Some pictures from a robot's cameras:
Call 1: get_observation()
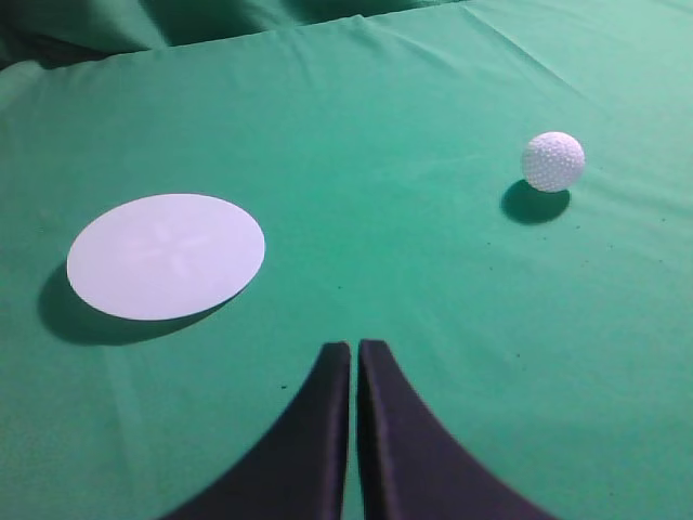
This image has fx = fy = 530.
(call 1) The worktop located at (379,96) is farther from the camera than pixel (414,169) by 4 inches.
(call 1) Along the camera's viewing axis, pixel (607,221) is 13 inches out.
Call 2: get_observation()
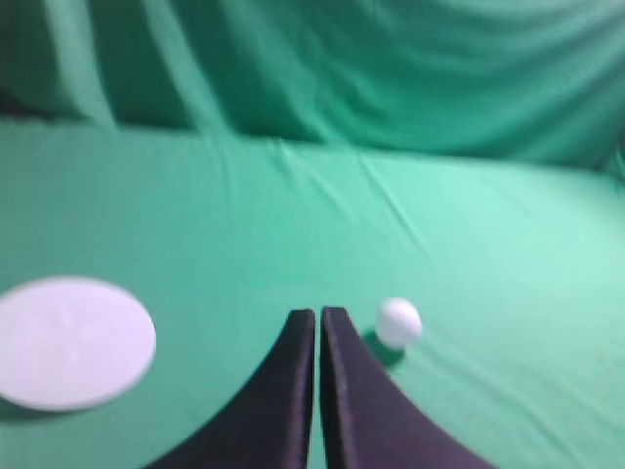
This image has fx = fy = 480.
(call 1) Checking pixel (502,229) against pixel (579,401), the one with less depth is pixel (579,401).
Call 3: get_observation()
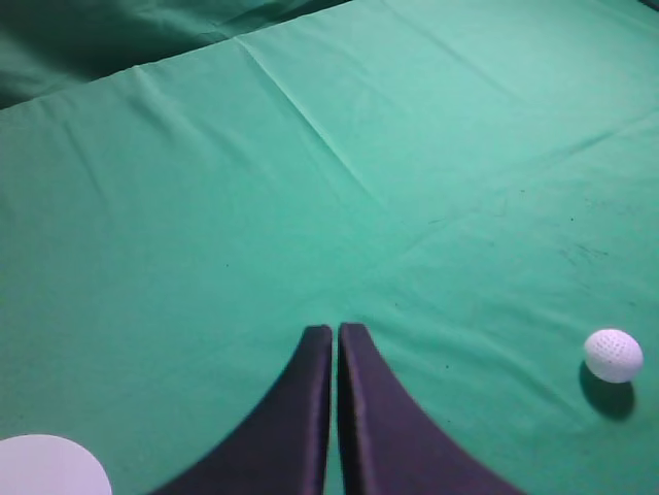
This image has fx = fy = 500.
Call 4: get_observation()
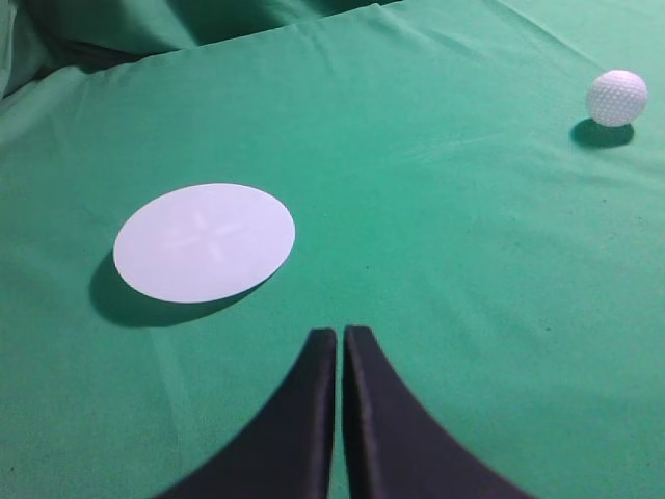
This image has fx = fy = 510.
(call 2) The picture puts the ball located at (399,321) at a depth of 16 inches.
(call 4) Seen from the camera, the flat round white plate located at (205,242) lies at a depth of 13 inches.
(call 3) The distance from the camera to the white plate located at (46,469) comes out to 13 inches.
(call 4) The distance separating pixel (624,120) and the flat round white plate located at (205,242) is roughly 12 inches.
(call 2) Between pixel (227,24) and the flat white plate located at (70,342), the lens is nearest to the flat white plate located at (70,342).
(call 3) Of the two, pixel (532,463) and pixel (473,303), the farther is pixel (473,303).
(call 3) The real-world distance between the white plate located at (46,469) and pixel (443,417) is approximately 11 inches.
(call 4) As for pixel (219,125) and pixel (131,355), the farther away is pixel (219,125).
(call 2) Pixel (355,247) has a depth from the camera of 21 inches.
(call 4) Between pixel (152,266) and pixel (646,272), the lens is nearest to pixel (646,272).
